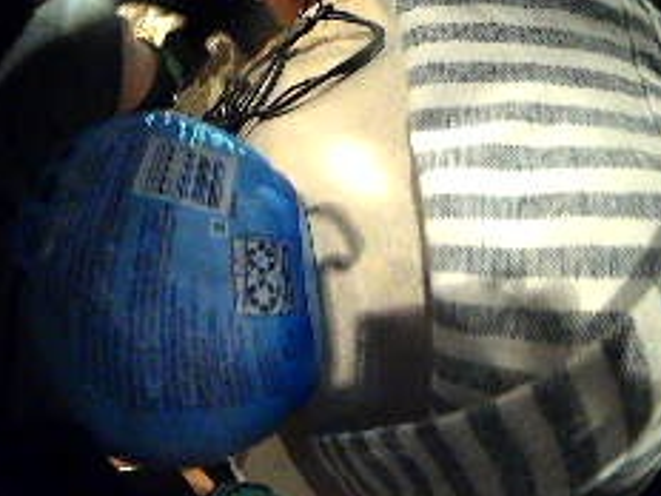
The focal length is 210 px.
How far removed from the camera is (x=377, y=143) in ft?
0.357

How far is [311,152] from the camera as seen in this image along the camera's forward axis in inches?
5.32

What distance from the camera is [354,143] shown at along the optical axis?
0.385ft

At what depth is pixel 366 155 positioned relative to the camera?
0.112 metres

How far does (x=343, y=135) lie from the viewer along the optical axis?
0.402 ft

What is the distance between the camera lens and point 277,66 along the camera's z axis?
0.583ft

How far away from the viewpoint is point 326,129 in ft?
0.430

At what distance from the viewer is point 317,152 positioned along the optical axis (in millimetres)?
132
